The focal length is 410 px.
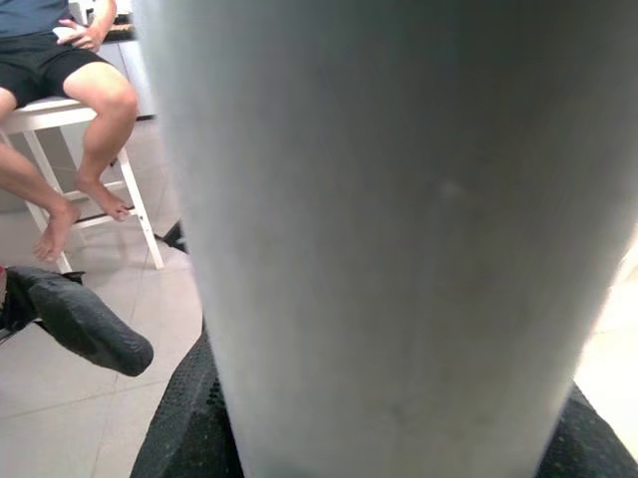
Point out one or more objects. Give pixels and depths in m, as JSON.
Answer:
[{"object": "leg", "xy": [380, 228], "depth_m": 0.046}, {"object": "person", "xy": [60, 80], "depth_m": 1.063}]

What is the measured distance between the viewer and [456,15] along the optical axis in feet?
0.124

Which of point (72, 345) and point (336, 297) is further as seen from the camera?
point (72, 345)

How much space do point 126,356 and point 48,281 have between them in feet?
0.155

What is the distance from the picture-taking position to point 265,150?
1.78 inches

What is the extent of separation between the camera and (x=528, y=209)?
0.045 metres

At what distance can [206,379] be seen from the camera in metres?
0.066

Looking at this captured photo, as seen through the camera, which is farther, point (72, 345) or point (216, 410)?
point (72, 345)

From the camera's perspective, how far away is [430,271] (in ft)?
0.157

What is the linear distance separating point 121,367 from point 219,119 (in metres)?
0.156

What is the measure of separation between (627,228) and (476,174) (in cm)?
2.4

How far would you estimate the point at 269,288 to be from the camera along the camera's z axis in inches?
2.07

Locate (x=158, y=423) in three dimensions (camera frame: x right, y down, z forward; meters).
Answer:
(-0.024, 0.029, 0.061)

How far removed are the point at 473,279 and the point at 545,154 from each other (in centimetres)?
1.6

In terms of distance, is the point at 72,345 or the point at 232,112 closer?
the point at 232,112

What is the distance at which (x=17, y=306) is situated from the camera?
182 mm

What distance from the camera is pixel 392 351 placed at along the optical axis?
0.175 ft

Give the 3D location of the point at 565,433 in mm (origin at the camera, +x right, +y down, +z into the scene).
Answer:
(39, 31, 64)
